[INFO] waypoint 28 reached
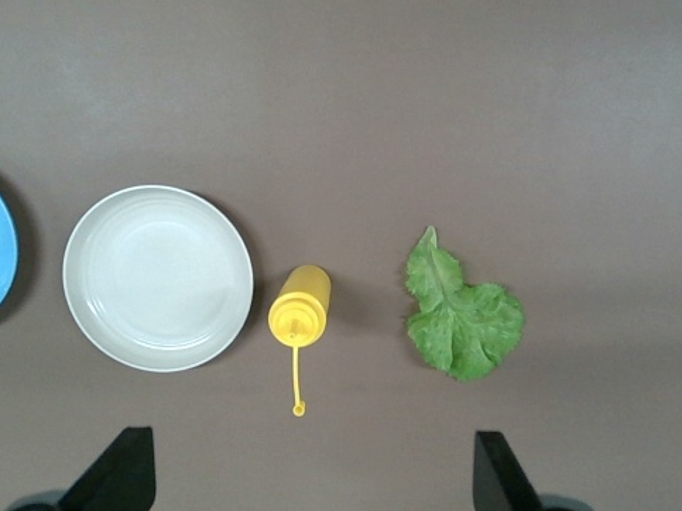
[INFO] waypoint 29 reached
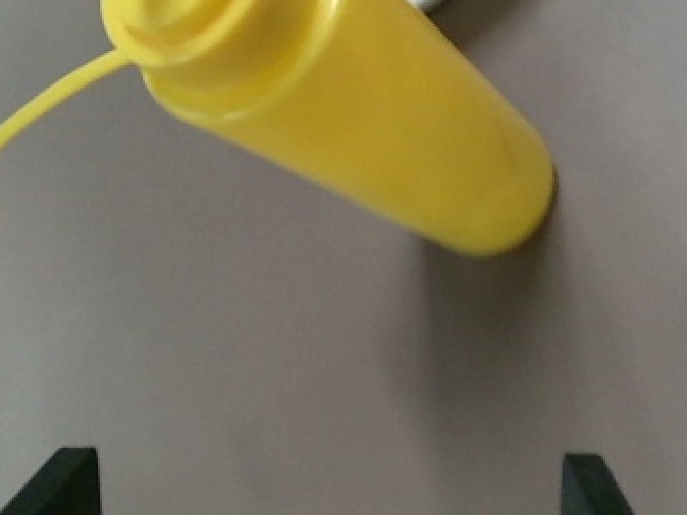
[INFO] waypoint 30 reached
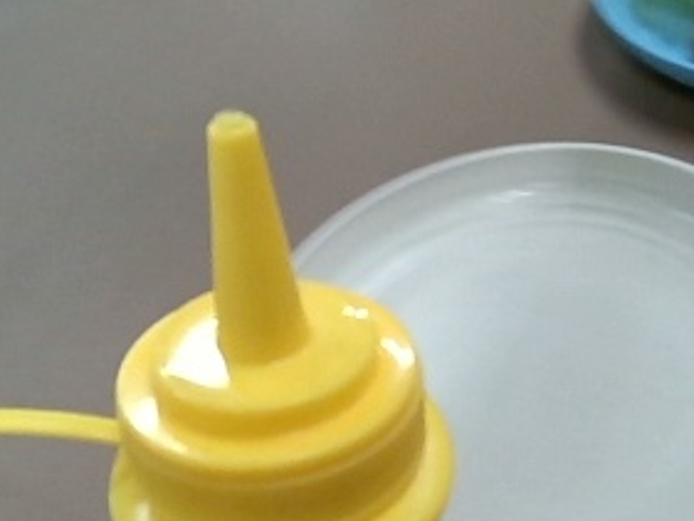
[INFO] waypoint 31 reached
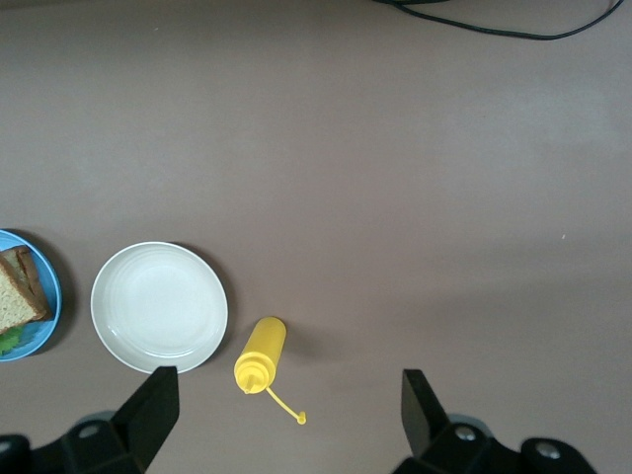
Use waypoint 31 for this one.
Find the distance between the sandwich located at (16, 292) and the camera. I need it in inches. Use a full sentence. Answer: The sandwich located at (16, 292) sits 21.2 in from the camera.
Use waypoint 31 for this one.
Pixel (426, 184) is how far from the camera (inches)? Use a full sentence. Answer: The camera is separated from pixel (426, 184) by 21.2 in.
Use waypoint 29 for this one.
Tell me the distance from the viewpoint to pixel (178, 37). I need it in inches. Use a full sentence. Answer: In camera coordinates, pixel (178, 37) has a depth of 5.1 in.
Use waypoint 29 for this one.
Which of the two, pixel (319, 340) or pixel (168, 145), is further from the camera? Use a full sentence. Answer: Of pixel (319, 340) and pixel (168, 145), the more remote from the camera is pixel (168, 145).
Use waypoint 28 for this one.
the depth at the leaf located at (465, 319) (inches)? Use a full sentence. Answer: From the lens, the leaf located at (465, 319) is about 22.9 in away.
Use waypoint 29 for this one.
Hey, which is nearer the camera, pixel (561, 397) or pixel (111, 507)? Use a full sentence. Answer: Of the two, pixel (561, 397) and pixel (111, 507), the one nearest the camera is pixel (561, 397).
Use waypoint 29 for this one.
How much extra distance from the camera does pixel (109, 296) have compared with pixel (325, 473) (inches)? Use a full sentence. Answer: The distance from the camera to pixel (109, 296) exceeds that to pixel (325, 473) by 2.6 in.
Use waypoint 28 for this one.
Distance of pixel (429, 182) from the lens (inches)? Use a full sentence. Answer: Pixel (429, 182) is at a depth of 22.4 in.
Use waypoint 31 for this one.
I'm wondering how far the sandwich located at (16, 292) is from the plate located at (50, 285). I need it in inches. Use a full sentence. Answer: The 3D distance between the plate located at (50, 285) and the sandwich located at (16, 292) comes to 1.6 in.
